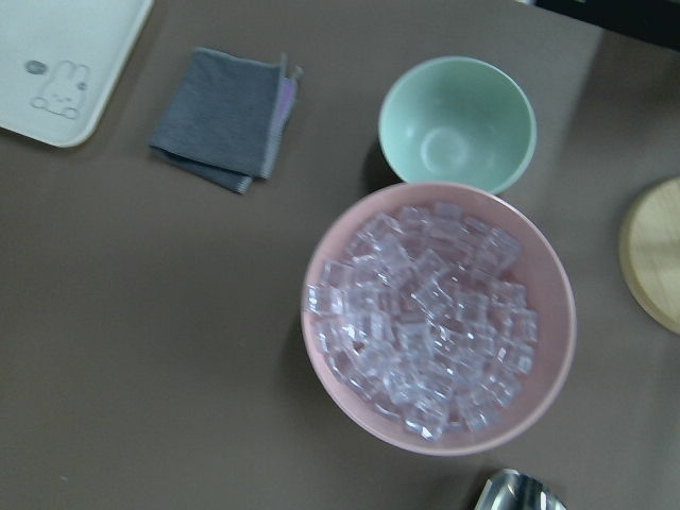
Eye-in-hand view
the spot at 444,31 distance from viewpoint: 20.4 inches
the spot at 584,141 depth from viewpoint: 19.0 inches
measured depth of the spot at 593,209: 18.4 inches
the spot at 635,158 distance from viewpoint: 18.7 inches
camera-to-spot at 625,480 distance: 16.4 inches
